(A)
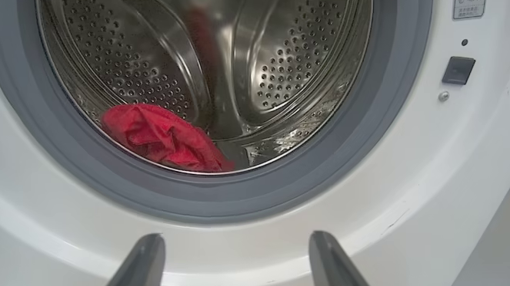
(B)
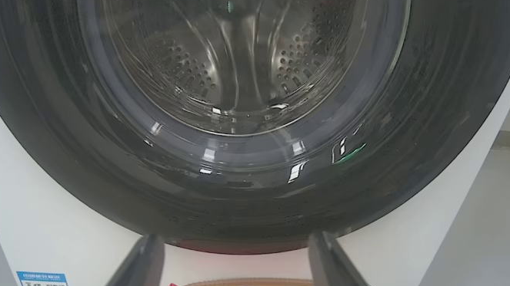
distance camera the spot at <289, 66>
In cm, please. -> 42.5
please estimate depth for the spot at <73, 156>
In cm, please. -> 38.5
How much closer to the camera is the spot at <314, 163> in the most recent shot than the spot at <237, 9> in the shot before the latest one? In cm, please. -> 22.2
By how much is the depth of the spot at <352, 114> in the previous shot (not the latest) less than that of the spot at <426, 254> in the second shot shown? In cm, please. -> 16.8
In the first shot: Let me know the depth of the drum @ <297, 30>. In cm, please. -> 67.3
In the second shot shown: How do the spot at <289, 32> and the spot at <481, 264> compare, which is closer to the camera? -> spot at <289, 32>
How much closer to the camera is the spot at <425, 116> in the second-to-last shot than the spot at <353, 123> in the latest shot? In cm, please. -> 6.1
